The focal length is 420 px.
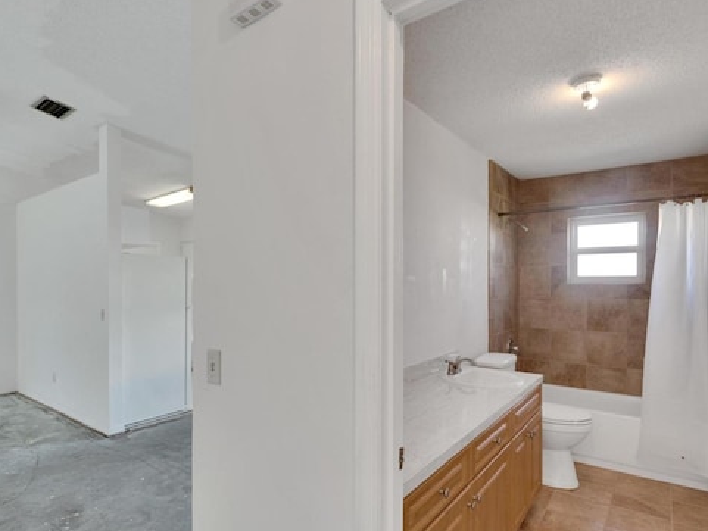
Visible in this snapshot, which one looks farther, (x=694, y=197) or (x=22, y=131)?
(x=22, y=131)

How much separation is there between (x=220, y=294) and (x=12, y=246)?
5.52m

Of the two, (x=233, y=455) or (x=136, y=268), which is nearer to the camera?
(x=233, y=455)

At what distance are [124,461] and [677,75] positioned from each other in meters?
4.22

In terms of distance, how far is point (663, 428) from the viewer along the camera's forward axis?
2973 mm

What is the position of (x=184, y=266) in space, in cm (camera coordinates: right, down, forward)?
(-181, 2, 444)

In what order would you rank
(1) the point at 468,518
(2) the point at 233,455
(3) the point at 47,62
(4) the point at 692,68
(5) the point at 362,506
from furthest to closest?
(3) the point at 47,62
(4) the point at 692,68
(1) the point at 468,518
(2) the point at 233,455
(5) the point at 362,506

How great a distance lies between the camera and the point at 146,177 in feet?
16.5

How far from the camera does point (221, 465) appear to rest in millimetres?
1320

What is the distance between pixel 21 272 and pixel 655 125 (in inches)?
261

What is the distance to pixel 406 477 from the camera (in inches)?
47.0

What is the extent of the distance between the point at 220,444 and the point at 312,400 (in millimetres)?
454

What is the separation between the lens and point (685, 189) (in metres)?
3.42

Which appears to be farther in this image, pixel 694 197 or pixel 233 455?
pixel 694 197

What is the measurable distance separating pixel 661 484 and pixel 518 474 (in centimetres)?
155

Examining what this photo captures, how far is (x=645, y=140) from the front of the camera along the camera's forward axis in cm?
300

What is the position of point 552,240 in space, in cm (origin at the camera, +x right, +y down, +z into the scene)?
(185, -23, 397)

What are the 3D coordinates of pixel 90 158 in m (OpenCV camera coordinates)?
(-2.92, -1.19, 4.59)

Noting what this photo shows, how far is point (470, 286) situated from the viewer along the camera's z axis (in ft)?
10.3

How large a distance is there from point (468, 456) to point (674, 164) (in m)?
3.23

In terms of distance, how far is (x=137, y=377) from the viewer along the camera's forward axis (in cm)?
396

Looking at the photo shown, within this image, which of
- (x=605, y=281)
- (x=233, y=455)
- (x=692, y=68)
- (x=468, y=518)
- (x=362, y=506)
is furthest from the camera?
(x=605, y=281)

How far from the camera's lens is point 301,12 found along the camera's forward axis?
114cm
